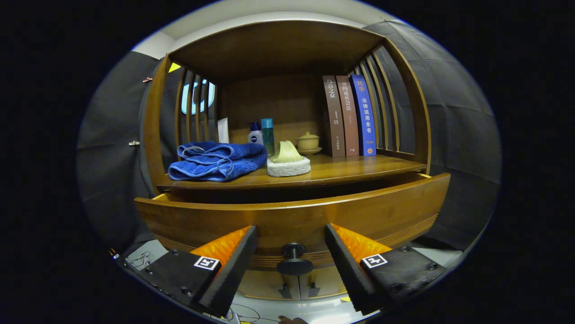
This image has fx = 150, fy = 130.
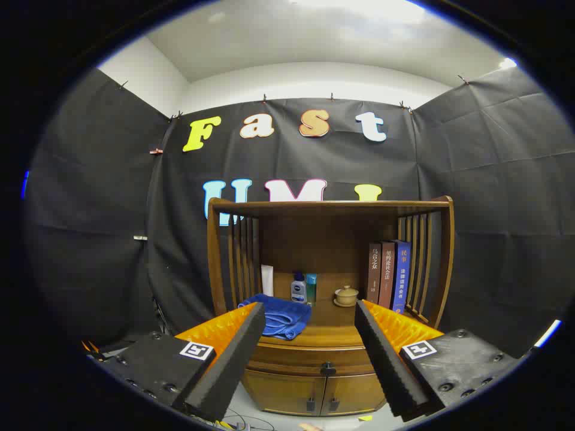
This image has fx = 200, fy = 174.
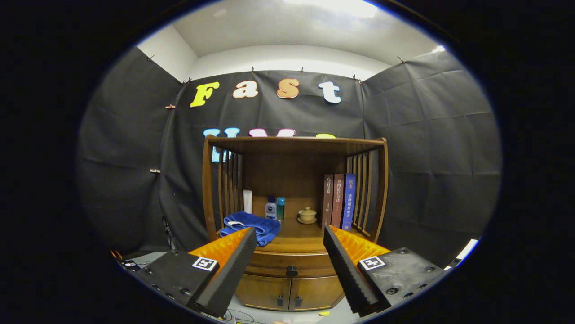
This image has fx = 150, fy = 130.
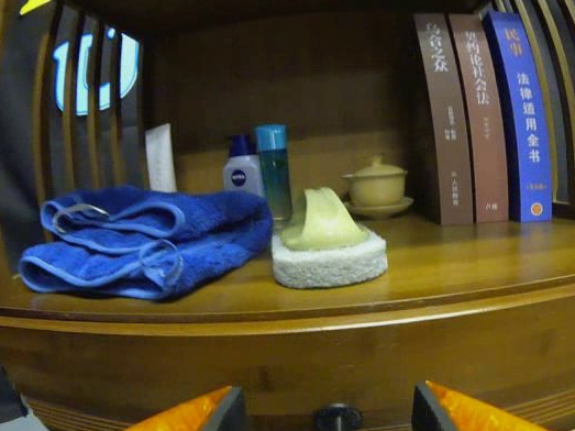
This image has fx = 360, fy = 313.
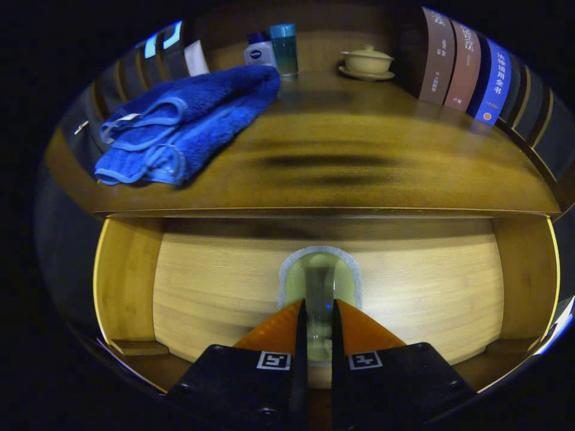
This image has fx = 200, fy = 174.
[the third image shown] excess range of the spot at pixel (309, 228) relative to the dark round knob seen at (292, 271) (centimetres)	22
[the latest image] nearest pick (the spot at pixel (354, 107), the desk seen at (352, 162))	desk seen at (352, 162)
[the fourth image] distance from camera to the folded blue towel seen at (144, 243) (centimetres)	24
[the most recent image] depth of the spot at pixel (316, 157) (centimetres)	12
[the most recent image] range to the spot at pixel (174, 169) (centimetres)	11
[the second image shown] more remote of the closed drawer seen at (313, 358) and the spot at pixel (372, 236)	spot at pixel (372, 236)
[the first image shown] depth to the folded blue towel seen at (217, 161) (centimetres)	24
